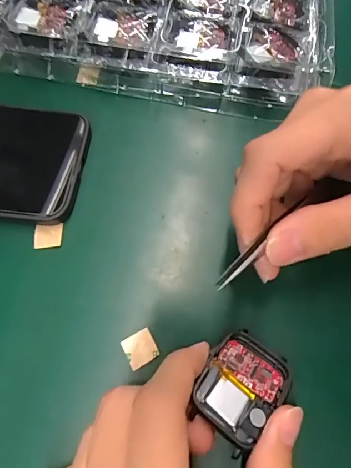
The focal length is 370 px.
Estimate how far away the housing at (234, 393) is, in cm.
17.5
